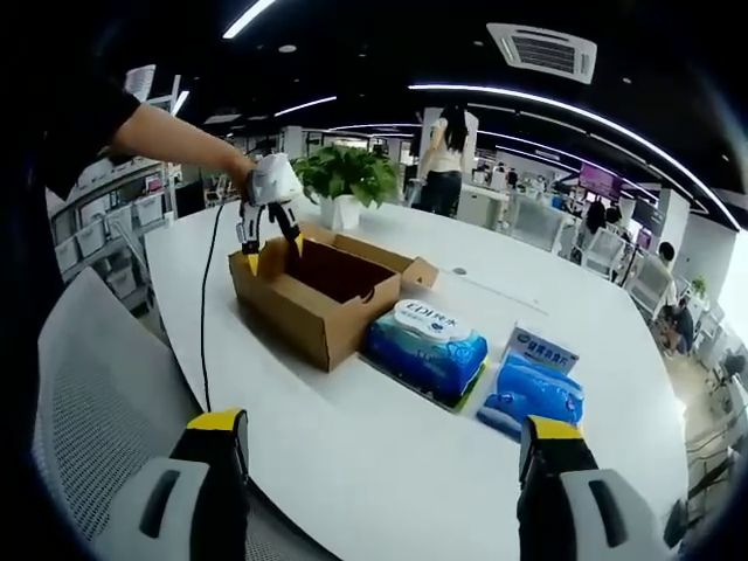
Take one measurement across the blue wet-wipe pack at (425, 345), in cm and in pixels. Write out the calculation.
True span ≈ 10.2 cm
Edges: (406, 382), (443, 313)
Span in pixels = √((443 − 406)² + (382 − 313)²) = 78 px
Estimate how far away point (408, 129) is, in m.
5.016
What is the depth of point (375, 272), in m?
0.392
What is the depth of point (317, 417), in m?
0.251
